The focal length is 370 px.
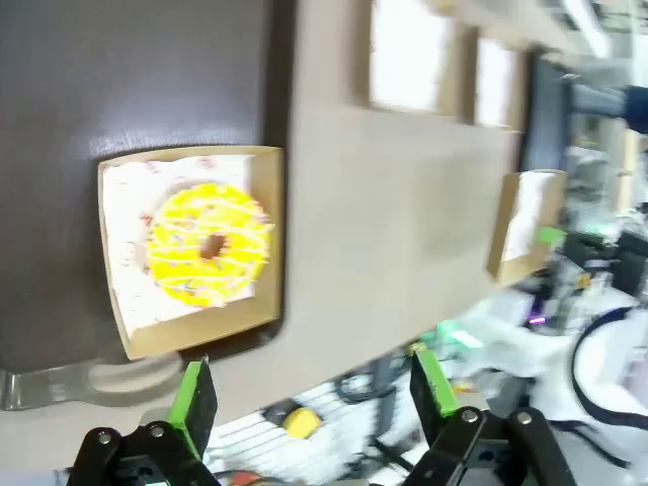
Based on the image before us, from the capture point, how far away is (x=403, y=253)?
45.3 centimetres

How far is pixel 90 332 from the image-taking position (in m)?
0.246

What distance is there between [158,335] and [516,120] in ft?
2.013

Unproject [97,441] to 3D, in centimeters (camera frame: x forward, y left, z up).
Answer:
(7.7, 6.2, -5.3)

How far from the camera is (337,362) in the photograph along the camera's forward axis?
0.440 m

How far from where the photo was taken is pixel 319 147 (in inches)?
12.97

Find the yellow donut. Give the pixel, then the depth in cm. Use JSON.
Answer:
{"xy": [210, 244], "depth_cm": 25.5}

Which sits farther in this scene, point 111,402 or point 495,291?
point 495,291

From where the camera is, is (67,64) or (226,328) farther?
(226,328)

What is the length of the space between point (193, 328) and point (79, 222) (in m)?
0.125

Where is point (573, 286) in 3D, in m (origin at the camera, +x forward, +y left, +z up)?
(2.045, -1.677, -0.259)

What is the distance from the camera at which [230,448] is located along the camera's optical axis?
0.539 m

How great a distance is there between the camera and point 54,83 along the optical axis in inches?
7.09

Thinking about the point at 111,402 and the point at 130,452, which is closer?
the point at 130,452

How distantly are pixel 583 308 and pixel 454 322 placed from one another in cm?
194.9

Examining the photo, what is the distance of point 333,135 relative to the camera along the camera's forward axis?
0.335 metres

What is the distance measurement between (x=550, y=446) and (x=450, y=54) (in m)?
0.447

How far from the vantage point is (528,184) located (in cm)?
40.0
